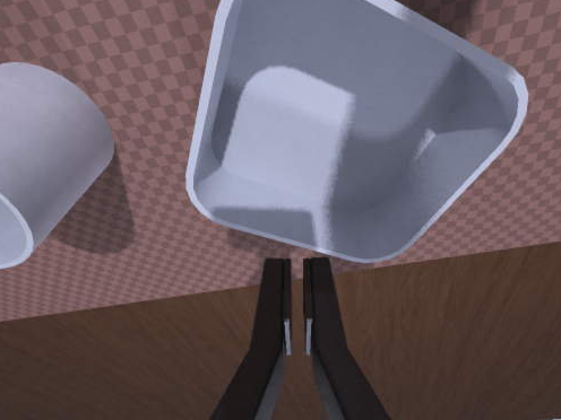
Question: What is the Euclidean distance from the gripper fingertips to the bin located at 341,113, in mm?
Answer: 149 millimeters.

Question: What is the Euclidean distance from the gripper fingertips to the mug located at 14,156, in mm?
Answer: 155 millimeters.

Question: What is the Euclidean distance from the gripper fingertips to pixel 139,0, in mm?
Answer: 183 millimeters.

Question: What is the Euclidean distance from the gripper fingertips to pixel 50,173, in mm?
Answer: 155 millimeters.

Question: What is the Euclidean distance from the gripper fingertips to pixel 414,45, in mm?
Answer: 168 millimeters.

